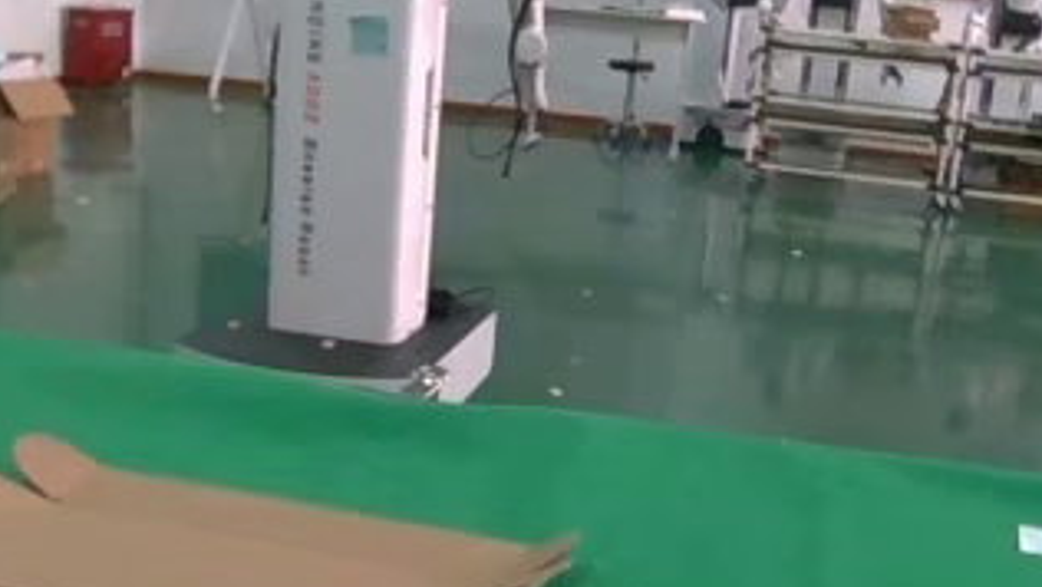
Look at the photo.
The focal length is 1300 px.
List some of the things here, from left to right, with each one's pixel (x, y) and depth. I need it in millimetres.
red box: [97, 41]; 6719 mm
metal frame rack: [835, 123]; 6332 mm

